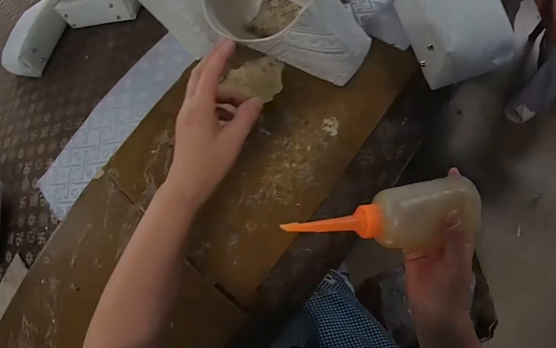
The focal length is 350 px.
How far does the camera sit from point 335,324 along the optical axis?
563 mm

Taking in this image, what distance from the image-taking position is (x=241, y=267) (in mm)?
405

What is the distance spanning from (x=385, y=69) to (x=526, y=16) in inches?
49.54

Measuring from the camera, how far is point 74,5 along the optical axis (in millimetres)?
564

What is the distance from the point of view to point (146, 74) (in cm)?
54.0

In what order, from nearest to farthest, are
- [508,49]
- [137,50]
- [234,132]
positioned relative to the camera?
[234,132], [508,49], [137,50]

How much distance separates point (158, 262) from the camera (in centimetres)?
30.2

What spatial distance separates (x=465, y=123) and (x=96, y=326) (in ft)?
4.068

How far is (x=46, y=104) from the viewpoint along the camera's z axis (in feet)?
1.899

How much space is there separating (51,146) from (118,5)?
0.288 m

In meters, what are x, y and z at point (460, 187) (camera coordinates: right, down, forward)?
(0.172, 0.015, 0.302)

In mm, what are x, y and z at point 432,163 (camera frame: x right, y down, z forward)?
(538, -32, 1146)

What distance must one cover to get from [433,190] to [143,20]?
1.955 ft

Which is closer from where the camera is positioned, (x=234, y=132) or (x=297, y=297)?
(x=234, y=132)

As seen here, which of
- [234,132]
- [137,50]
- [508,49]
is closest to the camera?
[234,132]

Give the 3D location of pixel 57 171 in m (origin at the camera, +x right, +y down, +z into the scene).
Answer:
(-0.376, 0.003, 0.512)

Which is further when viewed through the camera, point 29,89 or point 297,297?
point 29,89

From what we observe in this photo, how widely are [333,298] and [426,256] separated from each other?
0.940 feet

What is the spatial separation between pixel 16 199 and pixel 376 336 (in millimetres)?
687

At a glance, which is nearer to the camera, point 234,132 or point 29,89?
point 234,132

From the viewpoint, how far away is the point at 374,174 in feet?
1.415

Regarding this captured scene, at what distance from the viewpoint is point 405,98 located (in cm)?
43.8

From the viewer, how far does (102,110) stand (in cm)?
53.7
